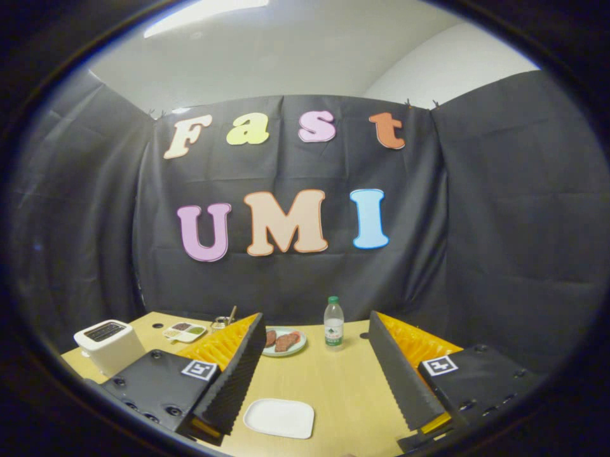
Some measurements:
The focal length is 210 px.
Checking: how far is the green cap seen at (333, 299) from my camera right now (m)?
It's 0.58 metres away.
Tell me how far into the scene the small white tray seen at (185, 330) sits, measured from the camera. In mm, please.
Depth: 649 millimetres.
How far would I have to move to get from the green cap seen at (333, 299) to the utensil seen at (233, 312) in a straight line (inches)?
Somewhere around 15 inches.
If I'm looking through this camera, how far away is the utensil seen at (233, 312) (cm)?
68 centimetres.
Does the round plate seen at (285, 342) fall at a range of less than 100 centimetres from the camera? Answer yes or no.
yes
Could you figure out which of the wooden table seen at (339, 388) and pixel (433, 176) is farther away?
It would be pixel (433, 176).
